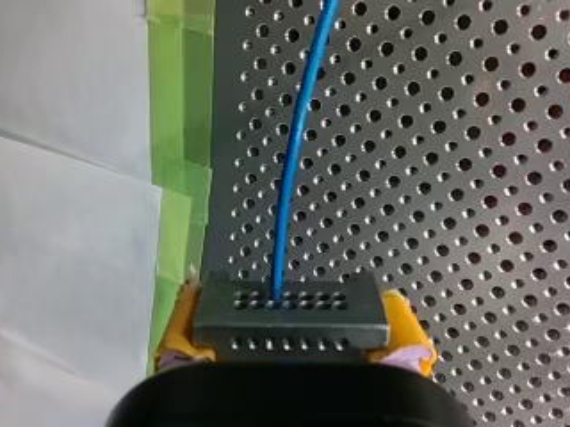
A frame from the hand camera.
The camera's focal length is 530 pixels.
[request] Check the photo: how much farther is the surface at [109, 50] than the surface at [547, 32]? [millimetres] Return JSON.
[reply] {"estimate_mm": 97}
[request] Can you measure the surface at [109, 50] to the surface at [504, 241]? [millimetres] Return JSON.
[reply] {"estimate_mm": 303}
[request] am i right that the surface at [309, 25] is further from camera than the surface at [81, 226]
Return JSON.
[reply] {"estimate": false}
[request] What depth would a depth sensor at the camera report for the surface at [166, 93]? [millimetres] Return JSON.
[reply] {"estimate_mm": 387}
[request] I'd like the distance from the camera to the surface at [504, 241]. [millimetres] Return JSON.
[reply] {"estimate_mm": 341}
